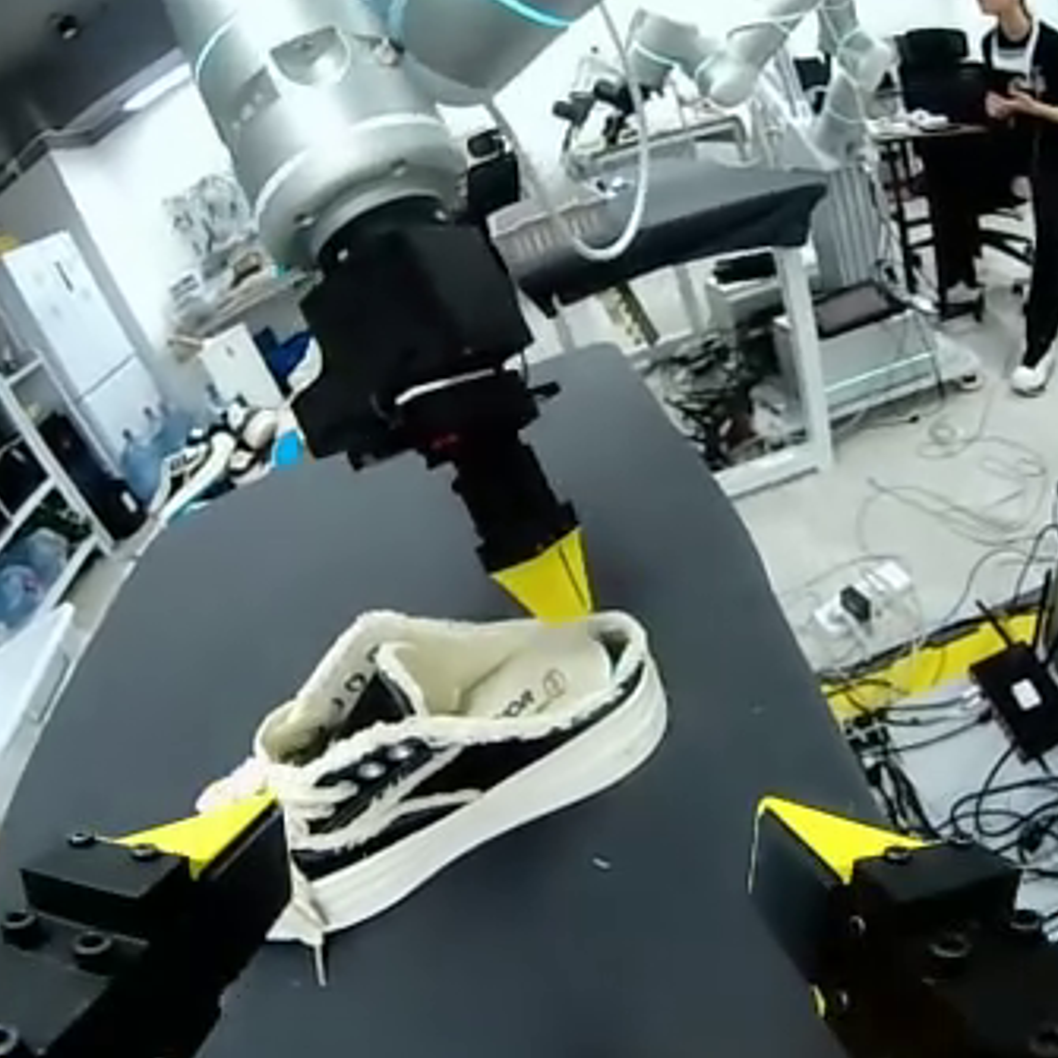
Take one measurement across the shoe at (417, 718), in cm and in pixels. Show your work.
Physical size ~ 12.1 cm
Edge pixels: (357, 620), (492, 838)
Size in the image = sqrt((492 - 357)**2 + (838 - 620)**2) = 256 px
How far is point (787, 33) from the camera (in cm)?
93.3
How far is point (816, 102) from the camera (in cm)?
143.3
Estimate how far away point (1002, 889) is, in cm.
6.8
